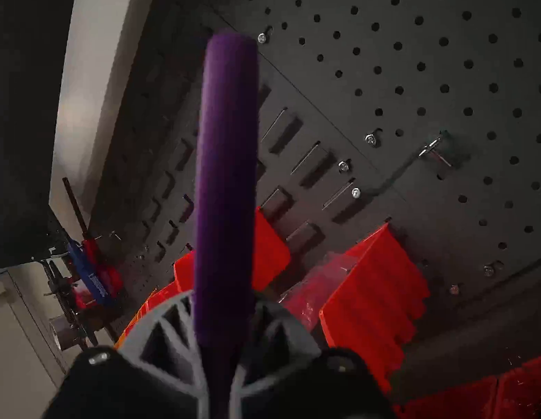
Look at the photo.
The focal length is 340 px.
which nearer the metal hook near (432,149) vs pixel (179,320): pixel (179,320)
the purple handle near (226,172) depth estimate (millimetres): 72
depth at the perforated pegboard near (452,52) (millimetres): 250
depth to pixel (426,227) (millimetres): 311
